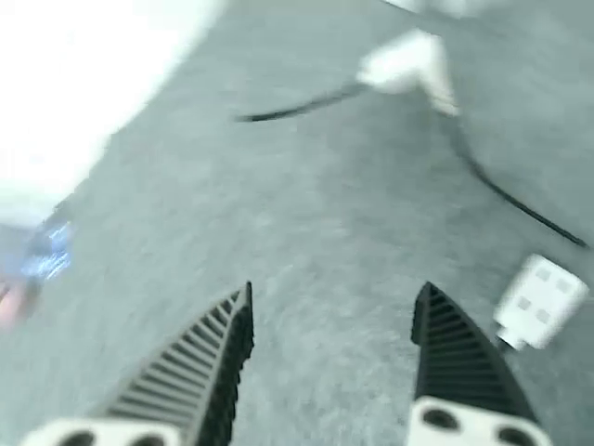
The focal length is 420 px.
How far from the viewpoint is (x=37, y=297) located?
0.466 meters

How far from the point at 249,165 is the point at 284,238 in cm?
7.7

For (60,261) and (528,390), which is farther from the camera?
(60,261)

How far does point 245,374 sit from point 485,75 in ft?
0.982

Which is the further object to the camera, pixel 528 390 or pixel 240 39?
pixel 240 39

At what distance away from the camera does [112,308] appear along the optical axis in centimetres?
41.9

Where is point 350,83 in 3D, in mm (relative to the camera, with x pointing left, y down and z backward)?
(-46, -118, -352)

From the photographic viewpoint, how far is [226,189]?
0.387m

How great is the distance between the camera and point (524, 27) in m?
0.303

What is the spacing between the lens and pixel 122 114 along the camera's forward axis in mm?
450

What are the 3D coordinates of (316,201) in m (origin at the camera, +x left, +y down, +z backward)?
(-0.018, -0.019, -0.350)

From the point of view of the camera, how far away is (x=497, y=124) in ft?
0.991

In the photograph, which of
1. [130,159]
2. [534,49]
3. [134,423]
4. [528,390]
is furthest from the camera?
[130,159]

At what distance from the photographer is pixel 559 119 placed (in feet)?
0.940

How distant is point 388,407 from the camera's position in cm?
30.2

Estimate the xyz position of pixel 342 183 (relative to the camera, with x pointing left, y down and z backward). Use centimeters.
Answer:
(-3.8, -3.3, -34.3)

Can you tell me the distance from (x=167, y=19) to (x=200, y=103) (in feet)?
0.277

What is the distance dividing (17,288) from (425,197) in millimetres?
436

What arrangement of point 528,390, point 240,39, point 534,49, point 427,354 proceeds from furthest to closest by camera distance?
point 240,39, point 534,49, point 528,390, point 427,354

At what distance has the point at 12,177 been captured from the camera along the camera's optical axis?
16.76 inches

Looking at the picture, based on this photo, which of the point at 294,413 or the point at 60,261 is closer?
the point at 294,413

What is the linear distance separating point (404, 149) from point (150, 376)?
0.921 feet

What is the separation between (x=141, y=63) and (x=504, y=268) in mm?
379
